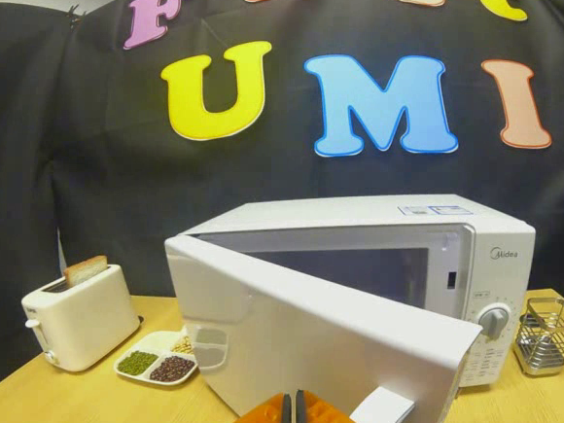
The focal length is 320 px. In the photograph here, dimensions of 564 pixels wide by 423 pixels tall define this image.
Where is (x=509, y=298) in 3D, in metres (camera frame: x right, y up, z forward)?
(0.236, -0.090, 0.257)

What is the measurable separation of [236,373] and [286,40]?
84.6cm

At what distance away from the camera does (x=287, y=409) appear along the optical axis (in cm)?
10.6

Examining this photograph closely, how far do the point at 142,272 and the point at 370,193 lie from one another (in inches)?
25.99

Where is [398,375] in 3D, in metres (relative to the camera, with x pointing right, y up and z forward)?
(0.050, -0.078, 0.111)

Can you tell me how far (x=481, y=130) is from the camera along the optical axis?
0.643 metres

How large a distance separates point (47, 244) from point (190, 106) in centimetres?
62.6

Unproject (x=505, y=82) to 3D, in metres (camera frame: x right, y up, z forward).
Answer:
(0.553, 0.424, 0.607)

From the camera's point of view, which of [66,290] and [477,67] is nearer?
[66,290]

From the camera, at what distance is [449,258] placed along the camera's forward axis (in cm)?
28.0

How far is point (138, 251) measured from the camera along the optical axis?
830 millimetres

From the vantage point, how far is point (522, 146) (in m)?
0.613

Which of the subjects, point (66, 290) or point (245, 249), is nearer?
point (245, 249)

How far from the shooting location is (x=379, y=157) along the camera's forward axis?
0.714 meters

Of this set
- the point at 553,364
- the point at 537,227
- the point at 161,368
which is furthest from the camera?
the point at 537,227

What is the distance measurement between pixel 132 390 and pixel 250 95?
76.4 centimetres

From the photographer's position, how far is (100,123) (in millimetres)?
818

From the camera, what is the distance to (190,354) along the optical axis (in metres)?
0.461

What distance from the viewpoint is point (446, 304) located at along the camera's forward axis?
0.944 ft

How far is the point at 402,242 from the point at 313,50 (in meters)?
0.669

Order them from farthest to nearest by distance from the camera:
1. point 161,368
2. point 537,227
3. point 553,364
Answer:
point 537,227
point 161,368
point 553,364

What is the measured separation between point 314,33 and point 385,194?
0.525m

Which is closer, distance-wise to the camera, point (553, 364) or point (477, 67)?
point (553, 364)
